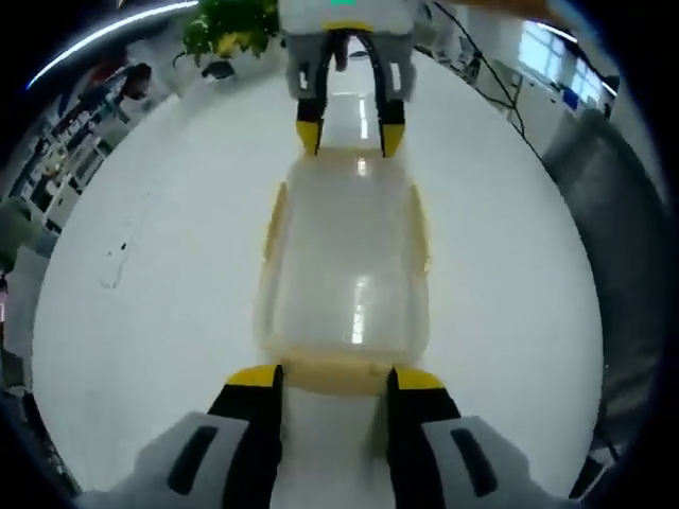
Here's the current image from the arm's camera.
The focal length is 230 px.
[request] Depth-wise, the point at <398, 275> or the yellow end latch seen at <334, 371>: which comes first? Reply in plain English.
[reply] The point at <398, 275> and the yellow end latch seen at <334, 371> differ in depth, and the closer of them is the yellow end latch seen at <334, 371>.
[request] Distance of the point at <324, 398> from the lens? Reply in plain English.
[reply] The image puts the point at <324, 398> at a depth of 0.114 meters.
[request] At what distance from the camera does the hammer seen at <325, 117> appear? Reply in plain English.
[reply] I can't find the hammer in this picture.
[request] Need depth of the white table seen at <159, 265> from the camera. Reply in plain English.
[reply] In this image, the depth of the white table seen at <159, 265> is roughly 0.168 meters.
[request] What distance is the point at <515, 315> from the camera at? Reply in plain English.
[reply] Judging by eye, the point at <515, 315> is 0.128 meters from the camera.
